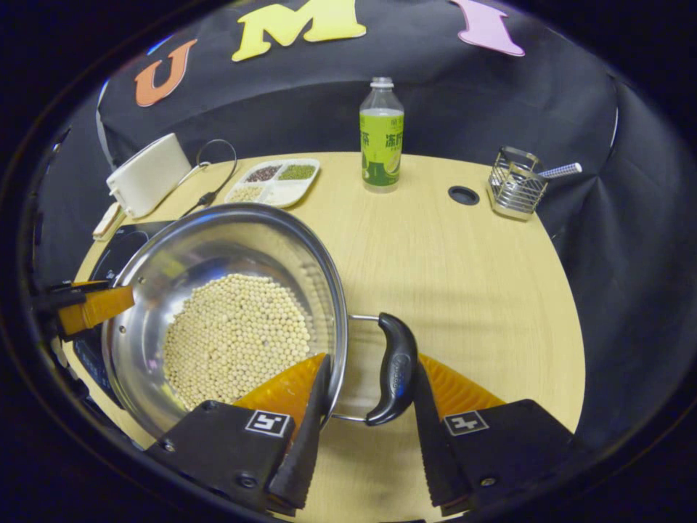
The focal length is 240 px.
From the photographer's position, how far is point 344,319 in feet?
0.444

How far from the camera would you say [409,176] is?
0.398 m

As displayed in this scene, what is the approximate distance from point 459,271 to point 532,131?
0.571m

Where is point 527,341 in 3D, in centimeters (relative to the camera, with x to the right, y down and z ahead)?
(20.0, 10.2, 19.0)

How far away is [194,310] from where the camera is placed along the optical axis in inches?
8.97

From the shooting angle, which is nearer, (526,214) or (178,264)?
(178,264)

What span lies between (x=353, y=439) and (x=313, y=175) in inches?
17.03

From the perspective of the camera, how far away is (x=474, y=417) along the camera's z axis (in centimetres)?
5.7

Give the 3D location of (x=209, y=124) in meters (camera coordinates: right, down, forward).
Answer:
(-0.424, -0.461, 0.483)

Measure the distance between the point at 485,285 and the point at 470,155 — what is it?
19.13 inches

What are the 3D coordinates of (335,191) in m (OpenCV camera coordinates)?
(-0.024, -0.136, 0.382)

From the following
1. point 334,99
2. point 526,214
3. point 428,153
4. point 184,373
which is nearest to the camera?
point 184,373

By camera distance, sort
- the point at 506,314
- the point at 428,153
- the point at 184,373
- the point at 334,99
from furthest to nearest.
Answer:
1. the point at 428,153
2. the point at 334,99
3. the point at 506,314
4. the point at 184,373

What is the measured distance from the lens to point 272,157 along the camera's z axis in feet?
1.625

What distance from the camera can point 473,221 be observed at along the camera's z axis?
31.3cm

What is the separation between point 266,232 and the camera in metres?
0.210

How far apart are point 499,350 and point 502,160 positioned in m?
0.326

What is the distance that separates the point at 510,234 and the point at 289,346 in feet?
1.129

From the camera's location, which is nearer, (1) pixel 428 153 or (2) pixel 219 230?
(2) pixel 219 230

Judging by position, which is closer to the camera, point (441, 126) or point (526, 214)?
point (526, 214)

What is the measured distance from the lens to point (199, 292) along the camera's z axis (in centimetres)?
23.9

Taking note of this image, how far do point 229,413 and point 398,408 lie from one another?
0.280 ft

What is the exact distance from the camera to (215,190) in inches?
16.90
